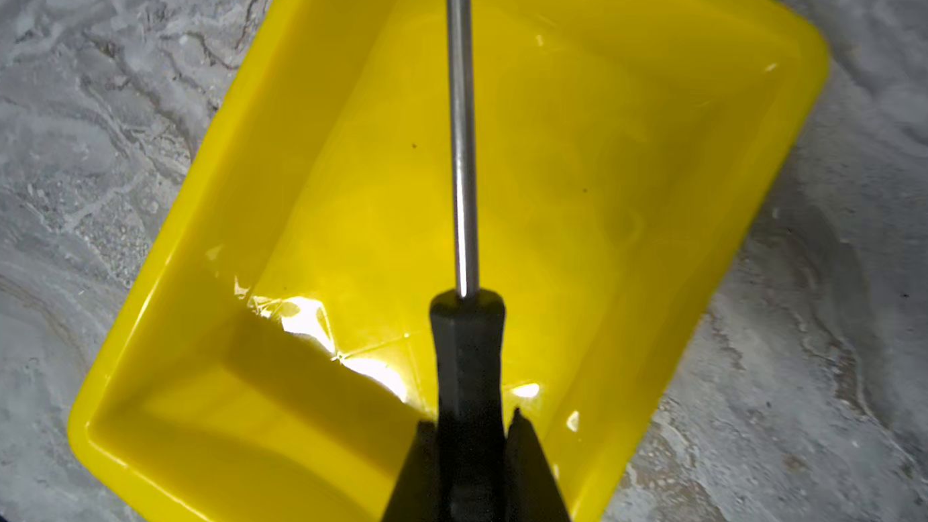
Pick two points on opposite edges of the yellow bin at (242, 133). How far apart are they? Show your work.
Physical span ≈ 18.5 cm
Edge pixels: (202, 143), (673, 373)
Apparent span = √((673 - 202)² + (373 - 143)²) = 524 px
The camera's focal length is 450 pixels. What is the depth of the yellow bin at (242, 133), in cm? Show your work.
Depth = focal length × physical span / apparent span = 450 × 18.5 / 524 = 15.9 cm
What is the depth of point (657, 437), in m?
0.213
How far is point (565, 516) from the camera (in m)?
0.068
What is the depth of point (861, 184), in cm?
21.1
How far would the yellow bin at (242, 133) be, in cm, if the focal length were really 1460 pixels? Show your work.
Depth = focal length × physical span / apparent span = 1460 × 18.5 / 524 = 51.5 cm
